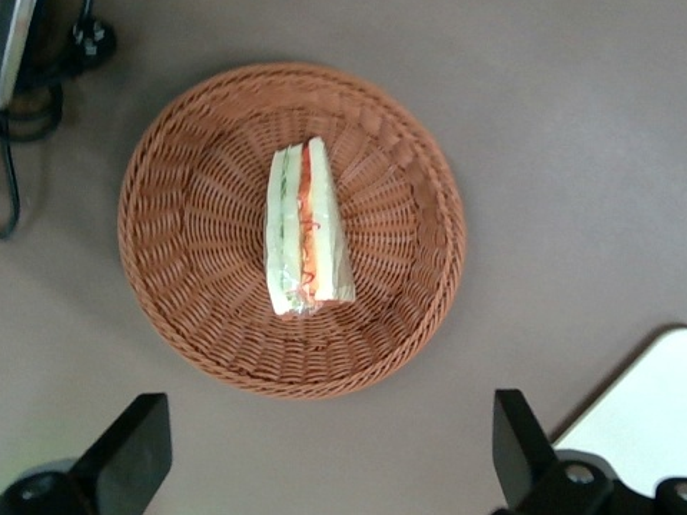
If someone subtracted the length of the basket at pixel [186, 279] from the length of the sandwich and got a negative number, did they make an error? Answer: No
Would taping a card over the right half of the image leave the basket at pixel [186, 279] mostly uncovered? Answer: Yes
On a centred gripper, which side is a bumper pad against the basket at pixel [186, 279] least needed, right or left? Answer: Right
If the sandwich and the basket at pixel [186, 279] were each packed in a box cut exactly to size, which box would the sandwich go into, the smaller box or the bigger box? Answer: The smaller box
